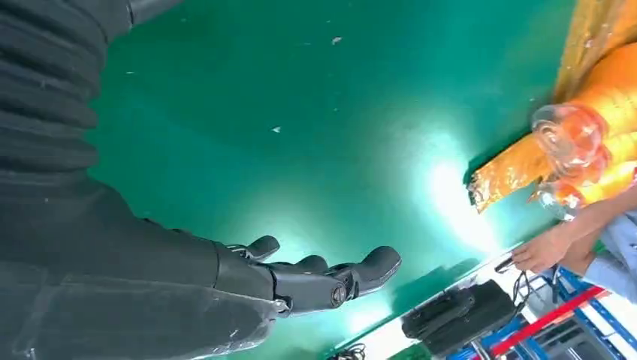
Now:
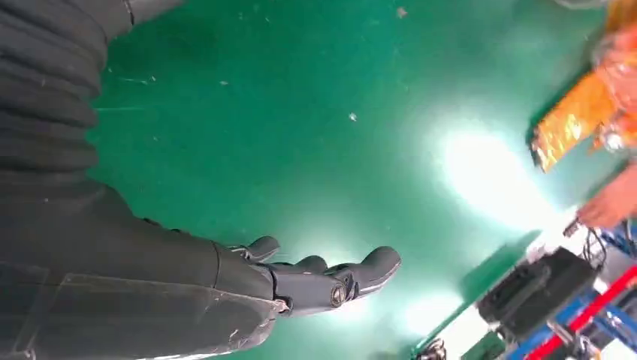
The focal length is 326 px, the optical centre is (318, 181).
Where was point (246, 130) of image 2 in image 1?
[160, 123]
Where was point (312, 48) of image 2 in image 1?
[239, 58]
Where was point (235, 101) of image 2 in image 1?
[149, 93]
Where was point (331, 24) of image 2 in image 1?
[261, 39]
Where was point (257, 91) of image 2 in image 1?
[174, 88]
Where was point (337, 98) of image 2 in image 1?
[264, 110]
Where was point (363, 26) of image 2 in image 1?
[297, 47]
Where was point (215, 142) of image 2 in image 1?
[125, 129]
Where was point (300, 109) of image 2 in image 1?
[222, 113]
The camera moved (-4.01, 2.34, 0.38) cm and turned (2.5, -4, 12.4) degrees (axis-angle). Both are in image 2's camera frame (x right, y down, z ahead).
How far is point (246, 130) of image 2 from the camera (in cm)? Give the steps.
Same point in image 1: (160, 123)
Lens distortion: small
Corrected for the turn = (160, 123) rotated by (-2.5, 4, -12.4) degrees = (181, 171)
Disparity in x = 181 - 246 = -65 px
Pixels from centre = 181 - 318 = -137 px
Depth = (focal length * move right - pixels from centre * move ahead) / disparity = (326 * (-4.01) - (-137) * 0.38) / (-65) = (-1307.26 - (-52.06)) / (-65) = -1255.2 / (-65) = 19.3 cm
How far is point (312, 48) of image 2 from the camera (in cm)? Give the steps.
Same point in image 1: (239, 58)
Lens distortion: small
Corrected for the turn = (239, 58) rotated by (-2.5, 4, -12.4) degrees = (241, 92)
Disparity in x = 241 - 312 = -71 px
Pixels from centre = 241 - 318 = -77 px
Depth = (focal length * move right - pixels from centre * move ahead) / disparity = (326 * (-4.01) - (-77) * 0.38) / (-71) = (-1307.26 - (-29.26)) / (-71) = -1278 / (-71) = 18.0 cm
